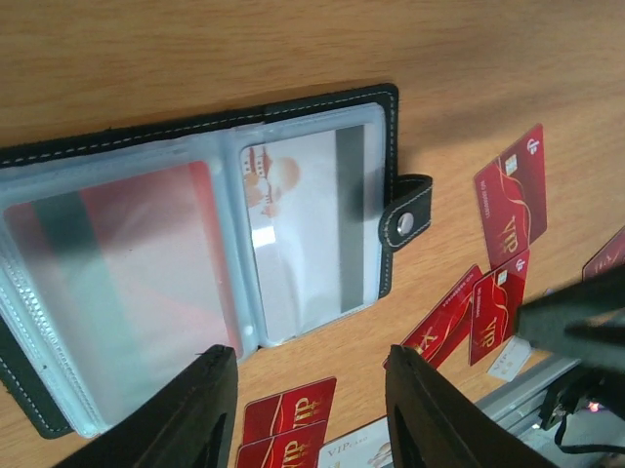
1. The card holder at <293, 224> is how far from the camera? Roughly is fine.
14 centimetres
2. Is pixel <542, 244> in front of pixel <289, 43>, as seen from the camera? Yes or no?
no
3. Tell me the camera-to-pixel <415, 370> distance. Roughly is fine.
8 centimetres
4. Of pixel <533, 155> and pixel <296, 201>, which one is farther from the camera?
pixel <533, 155>
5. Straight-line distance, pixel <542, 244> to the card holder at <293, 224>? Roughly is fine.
21 centimetres
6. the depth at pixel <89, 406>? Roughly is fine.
13 centimetres
